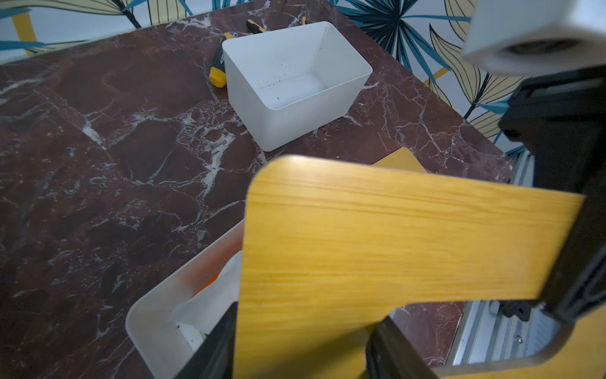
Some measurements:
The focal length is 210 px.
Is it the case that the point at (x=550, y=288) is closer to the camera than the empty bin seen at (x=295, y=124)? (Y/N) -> Y
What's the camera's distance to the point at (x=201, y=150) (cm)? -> 32.2
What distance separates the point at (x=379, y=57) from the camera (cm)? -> 55.9
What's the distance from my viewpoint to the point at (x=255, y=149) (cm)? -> 34.8
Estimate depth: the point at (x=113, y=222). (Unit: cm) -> 25.6
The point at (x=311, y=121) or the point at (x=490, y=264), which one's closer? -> point at (x=490, y=264)
